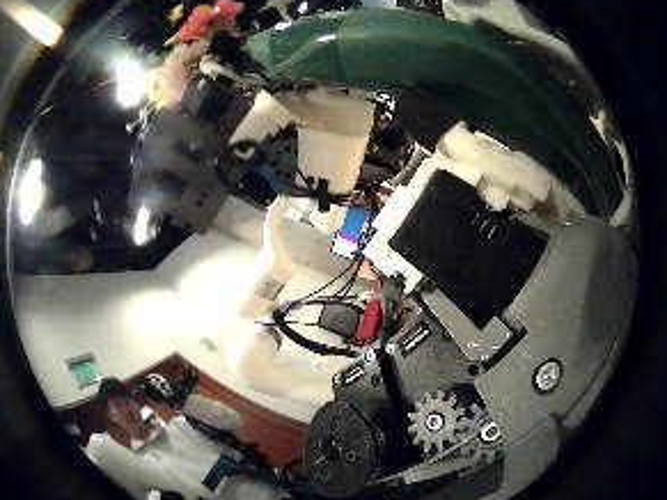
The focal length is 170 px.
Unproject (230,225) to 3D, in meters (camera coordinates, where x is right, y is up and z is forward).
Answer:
(-1.695, 0.387, 2.547)

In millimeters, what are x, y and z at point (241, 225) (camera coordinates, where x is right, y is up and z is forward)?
(-1471, 380, 2543)

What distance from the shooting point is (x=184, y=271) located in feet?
6.33

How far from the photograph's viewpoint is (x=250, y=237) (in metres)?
2.59

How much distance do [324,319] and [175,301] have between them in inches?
76.09

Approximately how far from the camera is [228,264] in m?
2.34

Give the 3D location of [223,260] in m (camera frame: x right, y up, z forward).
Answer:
(-1.691, -0.175, 2.369)

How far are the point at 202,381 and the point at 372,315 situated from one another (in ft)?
5.88

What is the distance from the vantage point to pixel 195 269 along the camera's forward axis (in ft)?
6.70

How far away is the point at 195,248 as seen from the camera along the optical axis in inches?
90.57

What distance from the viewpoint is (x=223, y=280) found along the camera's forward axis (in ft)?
6.91

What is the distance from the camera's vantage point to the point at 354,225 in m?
2.17

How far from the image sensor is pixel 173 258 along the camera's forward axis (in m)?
1.98

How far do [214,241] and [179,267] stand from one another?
2.514 feet

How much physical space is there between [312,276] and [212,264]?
1602mm

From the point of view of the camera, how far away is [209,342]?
1.44 metres

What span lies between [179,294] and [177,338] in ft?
2.03

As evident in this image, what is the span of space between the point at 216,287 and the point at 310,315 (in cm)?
133.2
